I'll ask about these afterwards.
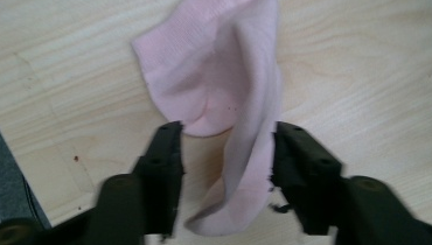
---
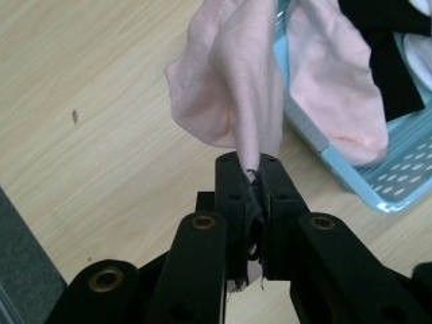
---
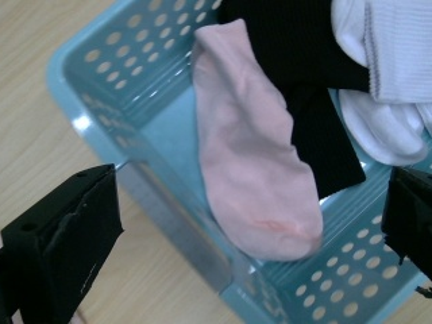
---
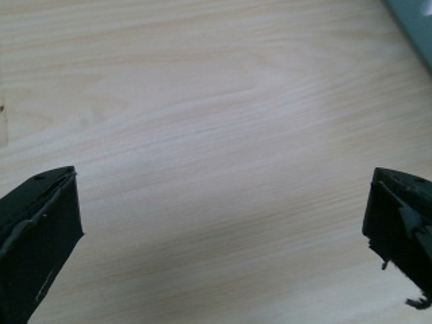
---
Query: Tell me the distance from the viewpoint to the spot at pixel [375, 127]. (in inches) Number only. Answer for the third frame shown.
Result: 8.5
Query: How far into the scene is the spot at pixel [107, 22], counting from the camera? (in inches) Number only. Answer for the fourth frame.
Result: 7.0
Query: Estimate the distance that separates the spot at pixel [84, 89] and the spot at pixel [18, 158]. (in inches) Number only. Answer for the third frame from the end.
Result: 4.1
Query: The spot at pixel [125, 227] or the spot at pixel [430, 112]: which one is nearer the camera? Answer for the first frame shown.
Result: spot at pixel [125, 227]
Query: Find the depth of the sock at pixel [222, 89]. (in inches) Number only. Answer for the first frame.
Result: 5.9
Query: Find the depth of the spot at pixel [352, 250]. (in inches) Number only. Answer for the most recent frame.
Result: 5.7
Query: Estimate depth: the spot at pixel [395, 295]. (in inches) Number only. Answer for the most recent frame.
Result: 5.5
